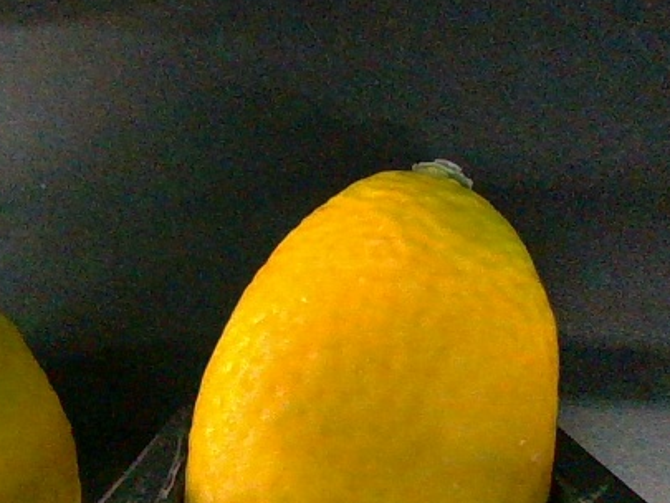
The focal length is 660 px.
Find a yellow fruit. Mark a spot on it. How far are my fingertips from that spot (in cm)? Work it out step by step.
Where the fingertips would meet: at (347, 432), depth ≈ 10.0 cm
Yellow fruit: at (374, 416), depth ≈ 6.9 cm
Ahead = object depth - fingertip depth = 6.9 - 10.0 = -3.1 cm
Right of the fingertips ≈ 0.0 cm
Down from the fingertips ≈ -0.9 cm
Straight-line distance = √(ahead² + right² + down²) = √((-3.1)² + 0.0² + (-0.9)²) = 3.2 cm
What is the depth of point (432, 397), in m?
0.07
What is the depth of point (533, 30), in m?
0.11
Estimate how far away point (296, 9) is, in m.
0.12
